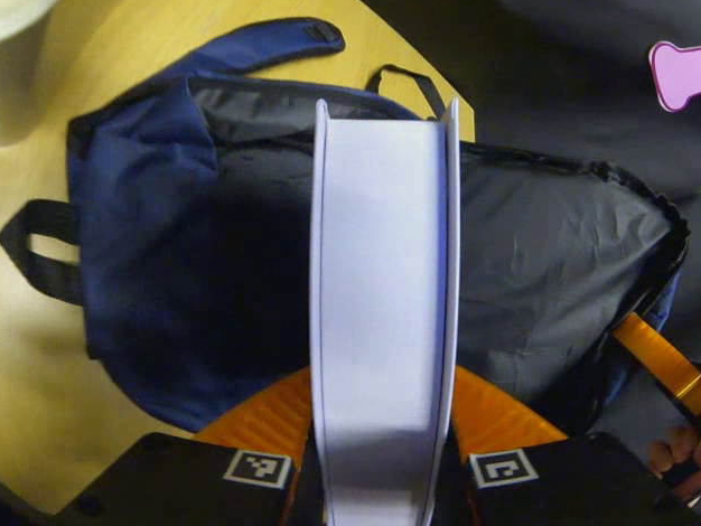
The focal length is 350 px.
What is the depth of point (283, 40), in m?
0.287
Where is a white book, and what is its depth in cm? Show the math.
Pixel: (384, 313)
Opposite edges: (310, 324), (457, 324)
Apparent span = 457 - 310 = 147 px
True span ≈ 4.2 cm
Distance = focal length * true span / apparent span = 350 * 4.2 / 147 = 10.0 cm
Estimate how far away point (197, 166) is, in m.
0.197
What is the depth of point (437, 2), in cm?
36.9
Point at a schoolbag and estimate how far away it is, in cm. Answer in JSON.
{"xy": [164, 257], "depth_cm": 17.6}
